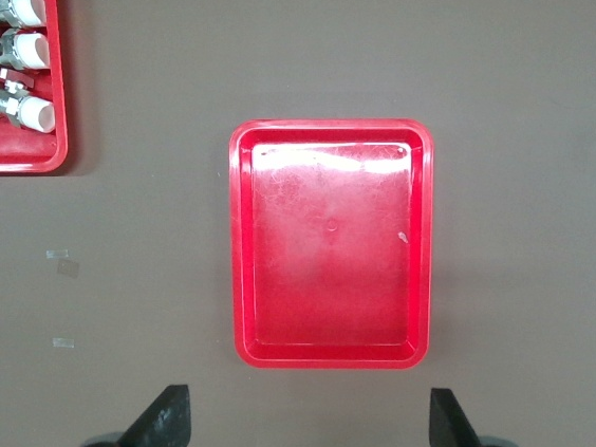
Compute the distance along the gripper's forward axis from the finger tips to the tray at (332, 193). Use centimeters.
Approx. 41.4 cm
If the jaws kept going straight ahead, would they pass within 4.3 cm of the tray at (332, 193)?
Nope
